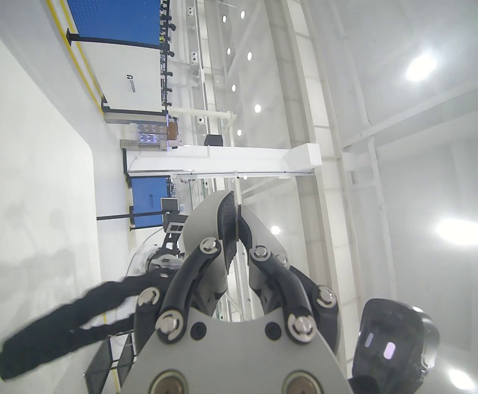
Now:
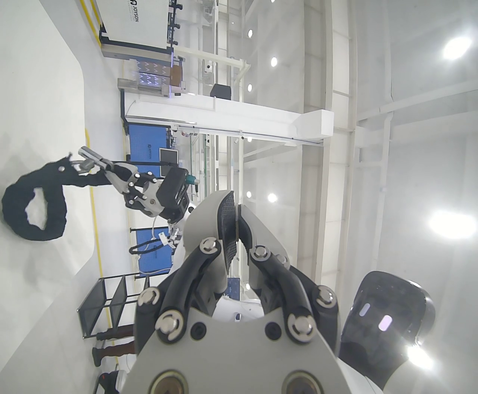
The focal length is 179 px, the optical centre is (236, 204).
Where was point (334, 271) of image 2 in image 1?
[353, 299]
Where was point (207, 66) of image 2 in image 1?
[199, 119]
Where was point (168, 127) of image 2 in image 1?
[168, 177]
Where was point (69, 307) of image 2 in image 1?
[76, 373]
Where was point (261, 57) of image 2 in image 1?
[245, 106]
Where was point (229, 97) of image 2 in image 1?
[221, 144]
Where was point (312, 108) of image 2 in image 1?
[298, 142]
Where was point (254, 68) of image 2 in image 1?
[241, 116]
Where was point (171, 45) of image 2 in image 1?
[165, 107]
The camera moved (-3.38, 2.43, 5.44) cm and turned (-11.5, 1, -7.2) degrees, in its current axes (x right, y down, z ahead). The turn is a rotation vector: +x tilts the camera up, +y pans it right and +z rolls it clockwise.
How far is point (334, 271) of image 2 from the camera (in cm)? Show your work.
In image 1: (353, 299)
Lens distortion: small
Corrected for the turn = (353, 299) rotated by (11.5, -1, 7.2) degrees = (329, 268)
Shift in x = 329 - 334 = -5 px, too small to triangulate
Estimated depth ~ 420.1 cm
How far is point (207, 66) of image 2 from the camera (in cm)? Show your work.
In image 1: (199, 119)
Lens distortion: too large to triangulate
Estimated depth ~ 444.3 cm
